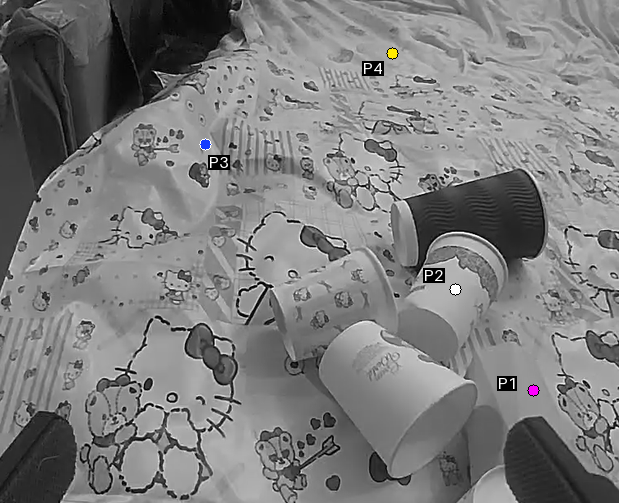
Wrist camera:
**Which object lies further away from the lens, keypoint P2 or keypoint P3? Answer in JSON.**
{"value": "keypoint P3"}

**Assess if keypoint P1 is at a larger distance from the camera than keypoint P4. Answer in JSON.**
{"value": false}

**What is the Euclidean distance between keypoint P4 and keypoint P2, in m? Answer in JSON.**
{"value_m": 0.80}

